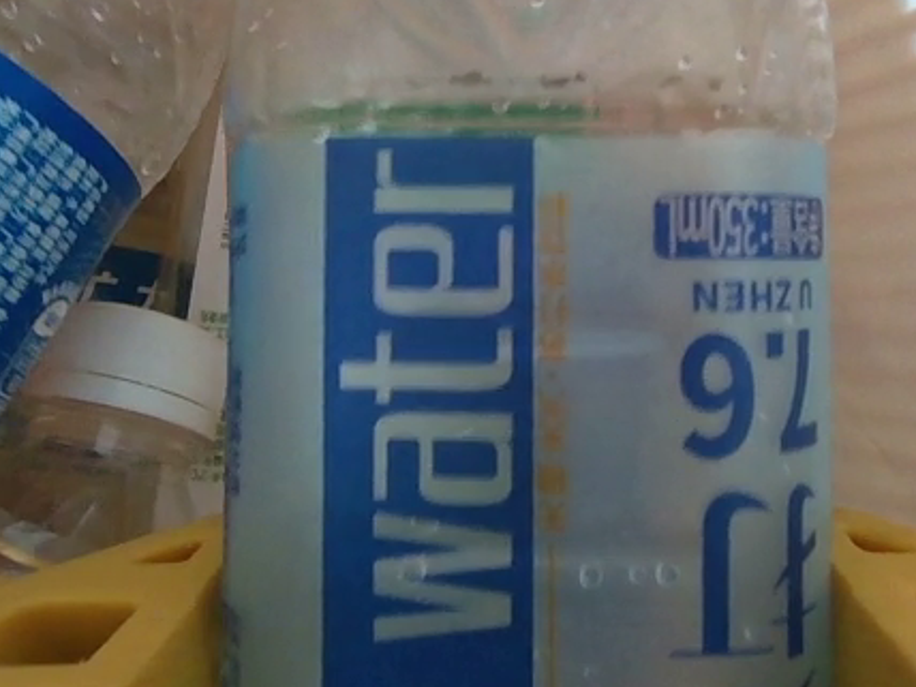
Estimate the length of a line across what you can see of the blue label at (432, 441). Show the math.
Real size ≈ 1.5 cm
Opposite edges: (323, 441), (531, 442)
Apparent size = √((531 - 323)² + (442 - 441)²) = 208 px
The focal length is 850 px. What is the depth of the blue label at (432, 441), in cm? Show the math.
Depth = focal length · real size / apparent size = 850 · 1.5 / 208 = 6.1 cm
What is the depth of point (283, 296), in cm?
6.4
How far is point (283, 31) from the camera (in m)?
0.069
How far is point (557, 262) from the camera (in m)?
0.061
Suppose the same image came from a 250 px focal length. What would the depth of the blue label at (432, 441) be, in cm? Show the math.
Depth = focal length · real size / apparent size = 250 · 1.5 / 208 = 1.8 cm
